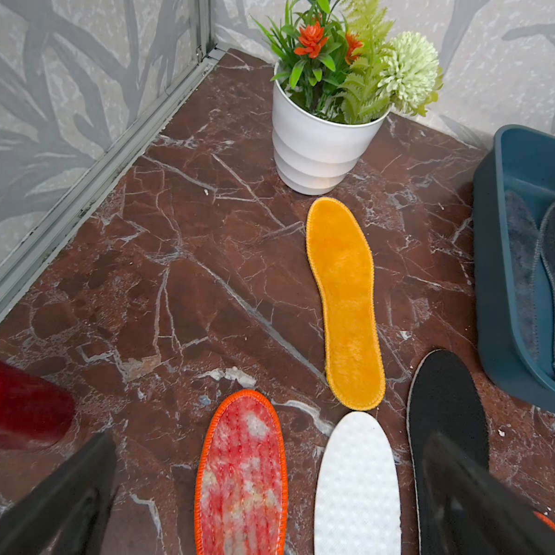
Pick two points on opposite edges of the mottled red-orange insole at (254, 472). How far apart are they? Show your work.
Actual span ≈ 7.1 cm
Edge pixels: (198, 472), (286, 472)
Span in pixels = 286 - 198 = 88 px
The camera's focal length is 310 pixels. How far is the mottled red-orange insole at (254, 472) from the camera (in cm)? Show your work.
Distance from the camera = focal length · actual span / span in pixels = 310 · 7.1 / 88 = 25.0 cm
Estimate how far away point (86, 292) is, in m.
0.30
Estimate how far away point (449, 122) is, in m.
0.53
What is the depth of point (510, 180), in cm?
46.2
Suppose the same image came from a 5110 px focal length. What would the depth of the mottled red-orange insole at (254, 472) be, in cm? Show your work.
Distance from the camera = focal length · actual span / span in pixels = 5110 · 7.1 / 88 = 412.3 cm
